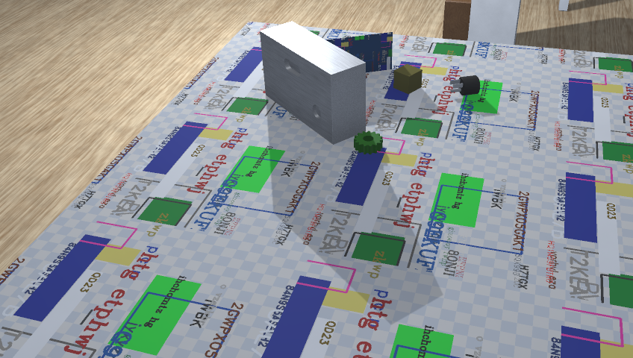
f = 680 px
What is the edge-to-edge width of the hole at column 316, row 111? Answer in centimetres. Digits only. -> 2.0
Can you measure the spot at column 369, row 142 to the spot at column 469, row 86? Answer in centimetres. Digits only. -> 20.7
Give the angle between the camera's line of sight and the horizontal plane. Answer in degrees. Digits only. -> 36
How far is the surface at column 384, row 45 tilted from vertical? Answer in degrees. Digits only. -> 0
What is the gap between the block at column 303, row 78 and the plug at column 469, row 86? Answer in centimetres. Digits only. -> 16.1
